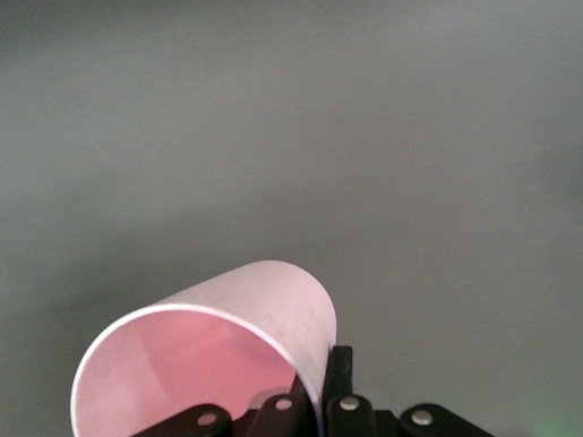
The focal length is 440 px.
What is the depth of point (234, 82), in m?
0.514
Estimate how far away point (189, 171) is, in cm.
55.3
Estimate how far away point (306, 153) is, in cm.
54.1
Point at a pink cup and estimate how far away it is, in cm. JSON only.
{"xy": [229, 341], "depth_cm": 19.5}
